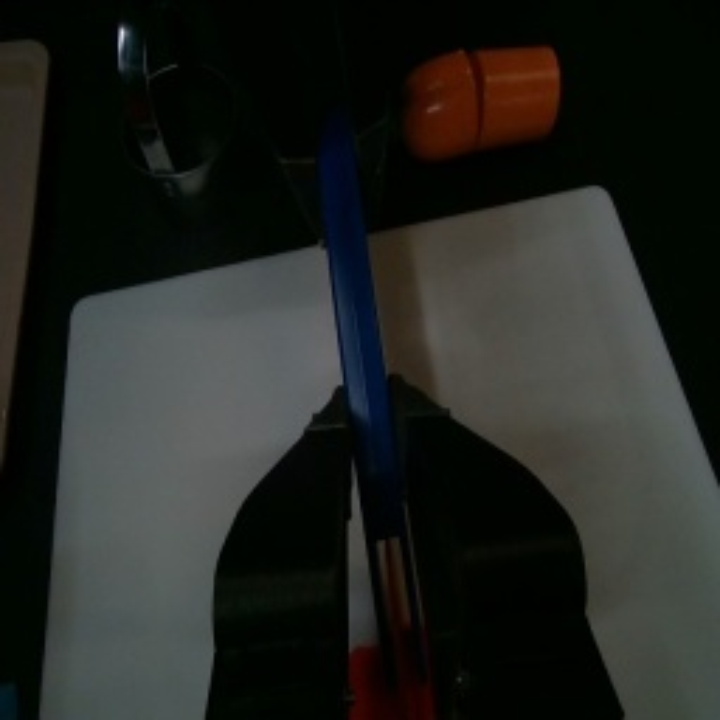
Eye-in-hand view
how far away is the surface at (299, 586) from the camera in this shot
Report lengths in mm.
I'd say 70 mm.

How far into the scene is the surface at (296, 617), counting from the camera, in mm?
About 70 mm from the camera.

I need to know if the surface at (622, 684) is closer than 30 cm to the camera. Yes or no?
Yes

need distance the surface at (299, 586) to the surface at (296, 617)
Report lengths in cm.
~0.4 cm

